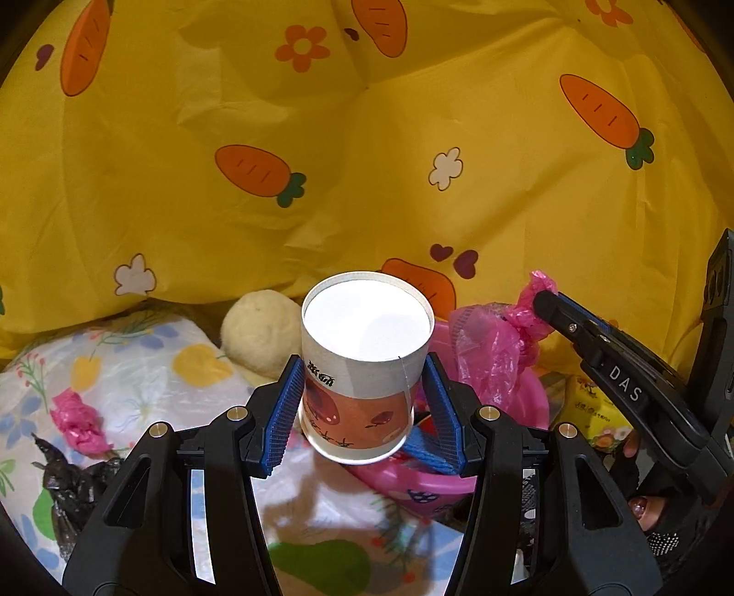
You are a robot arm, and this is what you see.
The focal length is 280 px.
From where the picture was taken, the point at x=280, y=234 is about 49.3 centimeters away.
From where the picture was taken, the point at x=206, y=422 is about 23.6 centimeters away.
From where the picture was taken, the point at x=145, y=232 is about 26.8 centimeters away.
From where the picture was taken, the point at x=215, y=208 is about 38.6 centimeters away.
